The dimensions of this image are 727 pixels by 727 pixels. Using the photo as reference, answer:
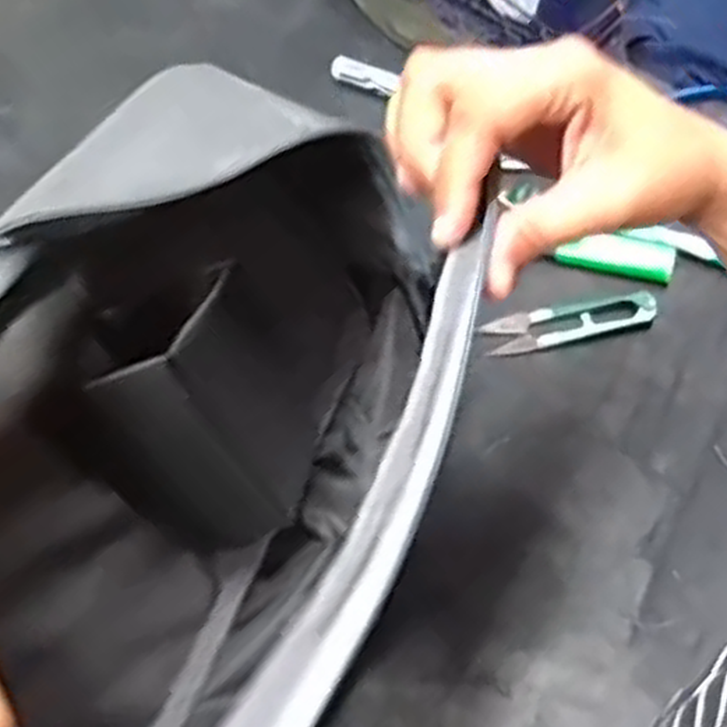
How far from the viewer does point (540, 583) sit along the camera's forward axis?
477mm

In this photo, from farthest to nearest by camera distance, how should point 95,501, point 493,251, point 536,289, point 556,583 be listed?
point 536,289 > point 556,583 > point 95,501 > point 493,251

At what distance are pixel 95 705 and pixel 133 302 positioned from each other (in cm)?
18.2

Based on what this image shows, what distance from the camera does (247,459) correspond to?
1.376 ft

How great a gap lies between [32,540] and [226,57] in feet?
1.216

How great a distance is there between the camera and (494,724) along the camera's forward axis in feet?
1.507

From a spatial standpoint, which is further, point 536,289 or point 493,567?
point 536,289

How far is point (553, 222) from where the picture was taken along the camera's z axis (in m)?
0.304

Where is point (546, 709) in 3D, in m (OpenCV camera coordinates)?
(0.091, 0.167, 0.456)

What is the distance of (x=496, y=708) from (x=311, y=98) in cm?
38.7

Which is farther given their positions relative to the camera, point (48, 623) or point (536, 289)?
point (536, 289)

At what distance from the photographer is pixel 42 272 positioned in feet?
1.182

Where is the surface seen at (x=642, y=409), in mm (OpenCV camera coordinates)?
(156, 26, 502)

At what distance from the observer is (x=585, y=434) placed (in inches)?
19.71

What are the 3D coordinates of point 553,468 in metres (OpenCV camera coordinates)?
(0.103, 0.056, 0.495)

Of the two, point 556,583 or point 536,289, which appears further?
point 536,289

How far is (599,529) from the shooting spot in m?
0.480

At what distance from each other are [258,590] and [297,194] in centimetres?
20.5

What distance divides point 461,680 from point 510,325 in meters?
0.191

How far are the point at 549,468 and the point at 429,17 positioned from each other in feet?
0.952

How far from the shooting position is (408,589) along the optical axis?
485mm

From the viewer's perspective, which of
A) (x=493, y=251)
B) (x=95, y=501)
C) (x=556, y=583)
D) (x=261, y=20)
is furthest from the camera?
(x=261, y=20)

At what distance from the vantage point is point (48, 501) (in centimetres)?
39.1
